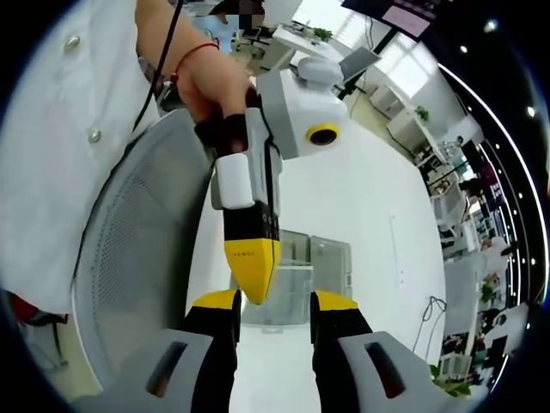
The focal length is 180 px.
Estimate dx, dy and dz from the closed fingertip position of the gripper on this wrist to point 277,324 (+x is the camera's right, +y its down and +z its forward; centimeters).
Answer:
(-0.1, 11.3, 11.5)

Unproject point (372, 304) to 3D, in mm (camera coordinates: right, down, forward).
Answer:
(249, 239, 374)

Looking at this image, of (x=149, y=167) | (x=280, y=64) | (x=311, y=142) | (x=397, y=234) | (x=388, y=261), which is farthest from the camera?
(x=280, y=64)

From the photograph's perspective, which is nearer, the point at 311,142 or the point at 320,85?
the point at 320,85

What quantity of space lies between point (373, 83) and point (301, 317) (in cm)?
530.6

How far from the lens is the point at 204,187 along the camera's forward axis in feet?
1.138

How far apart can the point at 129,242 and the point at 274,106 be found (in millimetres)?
224

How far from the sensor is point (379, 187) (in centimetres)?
58.3

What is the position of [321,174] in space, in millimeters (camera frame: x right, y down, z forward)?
(126, -99, 476)

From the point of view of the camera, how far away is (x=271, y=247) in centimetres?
10.7

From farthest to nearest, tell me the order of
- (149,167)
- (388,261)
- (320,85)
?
(388,261), (149,167), (320,85)

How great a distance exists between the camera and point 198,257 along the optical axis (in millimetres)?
277

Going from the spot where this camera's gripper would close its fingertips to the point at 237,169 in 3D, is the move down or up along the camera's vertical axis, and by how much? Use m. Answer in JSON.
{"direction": "up", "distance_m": 0.085}

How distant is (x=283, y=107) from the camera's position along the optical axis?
10.9cm

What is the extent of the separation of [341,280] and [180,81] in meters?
0.414

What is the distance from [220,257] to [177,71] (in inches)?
10.91

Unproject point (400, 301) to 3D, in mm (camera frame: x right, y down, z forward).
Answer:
(388, 283, 417)

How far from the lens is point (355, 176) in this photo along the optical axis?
0.539m

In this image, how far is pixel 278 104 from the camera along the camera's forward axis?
0.108 metres

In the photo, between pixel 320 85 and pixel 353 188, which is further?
pixel 353 188

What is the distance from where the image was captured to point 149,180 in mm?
202

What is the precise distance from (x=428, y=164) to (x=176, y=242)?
457.5cm

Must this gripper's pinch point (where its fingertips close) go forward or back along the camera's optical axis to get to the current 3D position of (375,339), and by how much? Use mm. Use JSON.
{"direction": "back", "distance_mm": 76}

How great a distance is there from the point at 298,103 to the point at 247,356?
353mm

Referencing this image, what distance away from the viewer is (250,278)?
10.4 cm

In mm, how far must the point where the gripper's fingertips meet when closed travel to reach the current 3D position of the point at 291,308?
210

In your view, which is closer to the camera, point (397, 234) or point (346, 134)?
point (397, 234)
